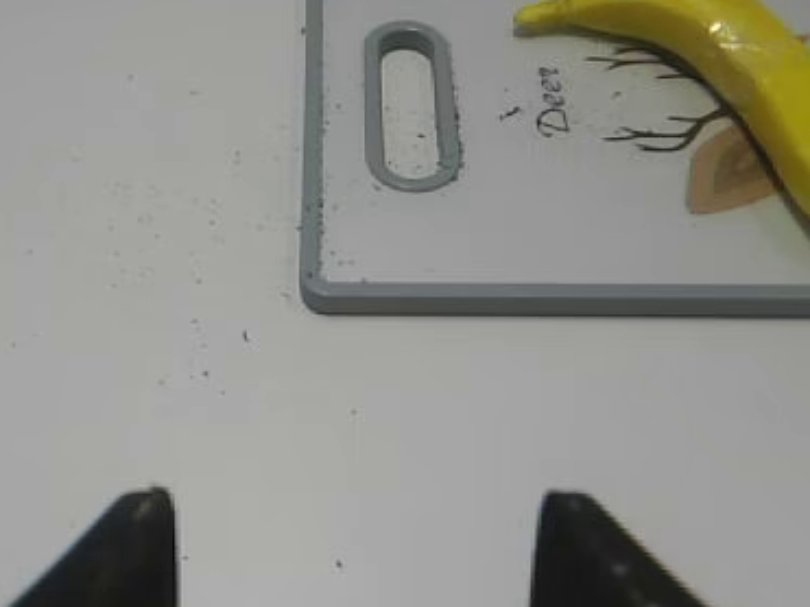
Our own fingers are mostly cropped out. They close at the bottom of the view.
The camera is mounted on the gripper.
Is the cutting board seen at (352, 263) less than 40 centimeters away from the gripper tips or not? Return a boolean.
True
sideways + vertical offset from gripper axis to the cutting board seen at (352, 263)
0.3 centimeters right, then 6.8 centimeters down
